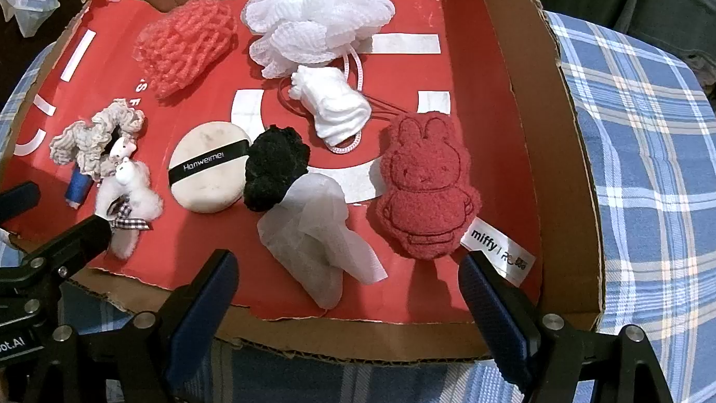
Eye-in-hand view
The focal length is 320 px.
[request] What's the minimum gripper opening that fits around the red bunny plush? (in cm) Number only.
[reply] 4.5
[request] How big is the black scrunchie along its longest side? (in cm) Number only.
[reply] 4.1
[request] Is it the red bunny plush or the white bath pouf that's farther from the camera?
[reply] white bath pouf
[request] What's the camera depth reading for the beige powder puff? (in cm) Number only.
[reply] 16.6
